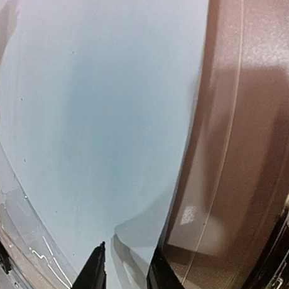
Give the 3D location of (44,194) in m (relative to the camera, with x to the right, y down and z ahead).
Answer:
(-0.070, 0.036, 0.137)

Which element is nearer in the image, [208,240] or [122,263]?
[208,240]

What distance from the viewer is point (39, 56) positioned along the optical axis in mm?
113

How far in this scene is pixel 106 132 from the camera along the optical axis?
0.10m

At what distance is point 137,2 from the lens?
7.4cm

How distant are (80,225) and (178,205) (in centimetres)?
6.9

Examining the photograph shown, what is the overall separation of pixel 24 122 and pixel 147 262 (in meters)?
0.12

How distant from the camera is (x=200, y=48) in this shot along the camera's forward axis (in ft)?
0.22

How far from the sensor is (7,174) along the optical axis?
0.569ft

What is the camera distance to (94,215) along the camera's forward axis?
0.365ft

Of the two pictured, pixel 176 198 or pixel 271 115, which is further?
pixel 176 198

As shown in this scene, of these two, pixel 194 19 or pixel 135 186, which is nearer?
pixel 194 19

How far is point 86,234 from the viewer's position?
11.9cm

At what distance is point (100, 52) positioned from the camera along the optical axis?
89mm

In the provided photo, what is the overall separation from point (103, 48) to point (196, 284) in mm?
117

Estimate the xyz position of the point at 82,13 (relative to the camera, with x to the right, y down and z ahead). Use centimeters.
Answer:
(-2.9, -6.5, 8.9)

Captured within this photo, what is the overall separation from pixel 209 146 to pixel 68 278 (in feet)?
0.53

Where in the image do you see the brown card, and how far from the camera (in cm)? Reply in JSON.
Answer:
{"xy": [248, 121], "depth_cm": 6.5}
